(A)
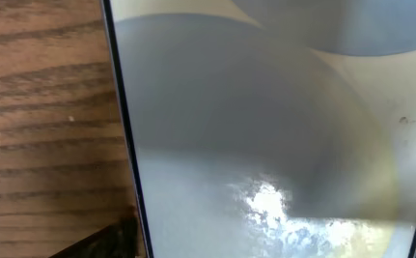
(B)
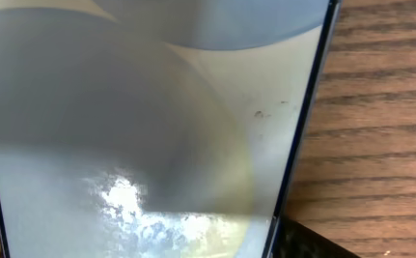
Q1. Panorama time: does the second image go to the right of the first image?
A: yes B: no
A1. A

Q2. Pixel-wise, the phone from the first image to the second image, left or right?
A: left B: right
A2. A

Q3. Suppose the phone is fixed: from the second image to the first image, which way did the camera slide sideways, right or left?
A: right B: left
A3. B

